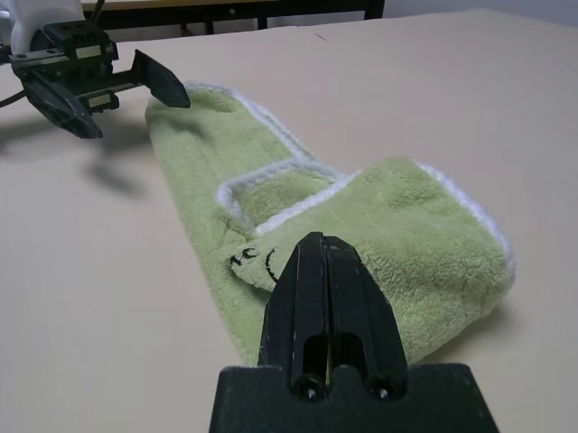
What's the depth of the spot at [224, 166] in this frame? About 29.3 cm
Which is nearer in depth, the spot at [545, 368] or the spot at [551, 244]? The spot at [545, 368]
The spot at [446, 69] vs the spot at [76, 229]: is the first one nearer the camera? No
What distance is the spot at [417, 184] from the camera at? About 20.4 cm
What depth does the camera see the spot at [387, 77] at? About 51.6 cm
Measure how far the spot at [446, 69] and the spot at [224, 166] are from each other. About 45.4 cm
